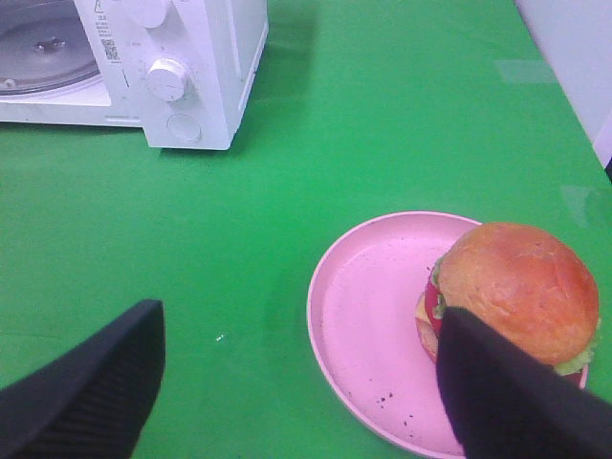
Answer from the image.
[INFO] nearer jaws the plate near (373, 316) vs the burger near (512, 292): the burger
